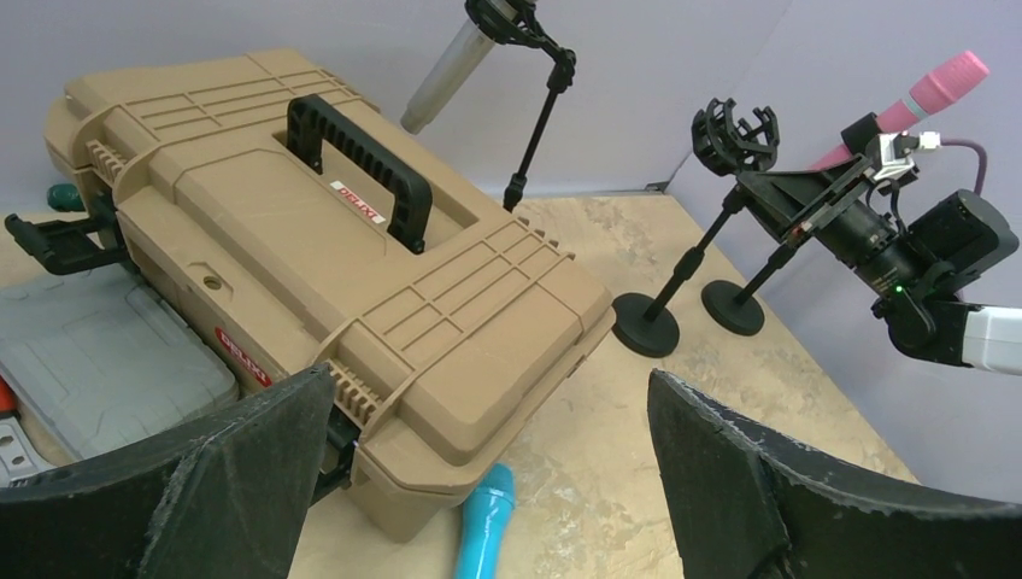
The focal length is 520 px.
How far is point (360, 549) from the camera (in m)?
0.437
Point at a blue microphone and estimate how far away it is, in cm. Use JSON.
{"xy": [487, 507], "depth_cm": 45.8}
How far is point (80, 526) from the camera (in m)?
0.060
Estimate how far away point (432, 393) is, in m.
0.309
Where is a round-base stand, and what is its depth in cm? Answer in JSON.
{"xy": [739, 319], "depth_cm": 81.8}
